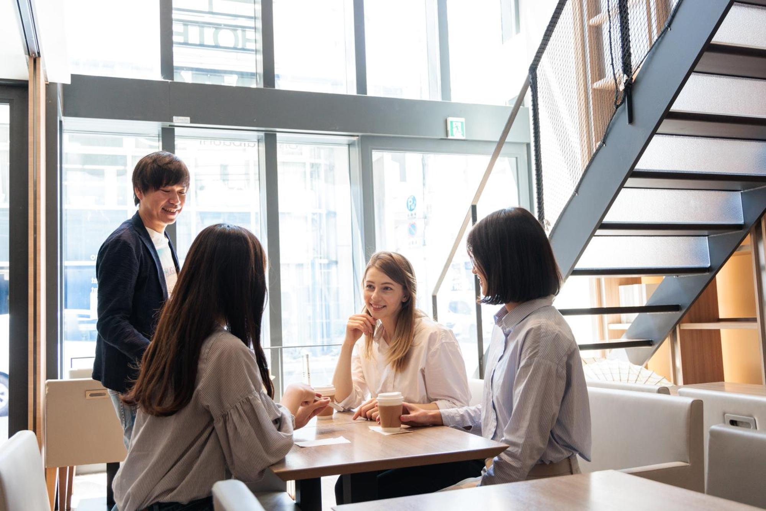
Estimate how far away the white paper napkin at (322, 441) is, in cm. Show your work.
Endpoints: (295, 444), (347, 439)
Physical span ~ 13.9 cm
Span in pixels = sqrt((347 - 295)**2 + (444 - 439)**2) = 52 px
Focal length ~ 670 px
Distance = focal length * physical span / span in pixels = 670 * 13.9 / 52 = 179.1 cm
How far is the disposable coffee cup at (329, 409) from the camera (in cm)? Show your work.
Endpoints: (323, 385), (328, 417)
Physical span ~ 10.4 cm
Span in pixels = sqrt((328 - 323)**2 + (417 - 385)**2) = 32 px
Distance = focal length * physical span / span in pixels = 670 * 10.4 / 32 = 217.8 cm
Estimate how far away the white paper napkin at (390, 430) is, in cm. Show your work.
Endpoints: (369, 429), (411, 432)
Physical span ~ 12.1 cm
Span in pixels = sqrt((411 - 369)**2 + (432 - 429)**2) = 42 px
Distance = focal length * physical span / span in pixels = 670 * 12.1 / 42 = 193.0 cm
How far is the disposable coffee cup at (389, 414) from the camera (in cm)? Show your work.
Endpoints: (389, 392), (389, 431)
Physical span ~ 11.3 cm
Span in pixels = 431 - 392 = 39 px
Distance = focal length * physical span / span in pixels = 670 * 11.3 / 39 = 194.1 cm
